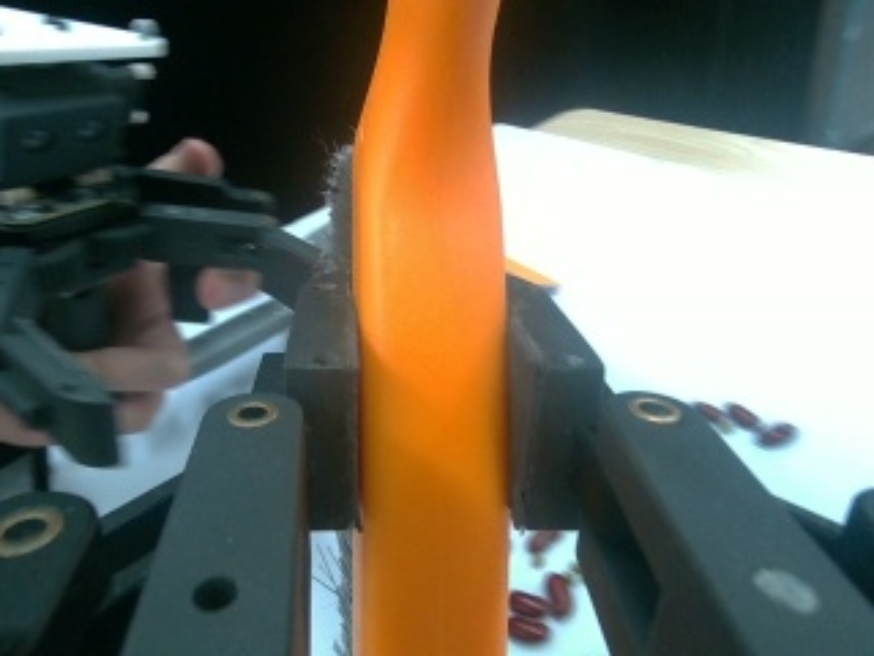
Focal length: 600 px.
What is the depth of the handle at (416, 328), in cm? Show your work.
True span ≈ 2.0 cm
Edge pixels: (359, 328), (503, 328)
Span in the image = 503 - 359 = 144 px
Depth = focal length × true span / span in the image = 600 × 2.0 / 144 = 8.3 cm
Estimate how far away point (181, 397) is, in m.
0.38
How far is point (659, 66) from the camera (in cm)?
128.2
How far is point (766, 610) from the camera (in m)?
0.04
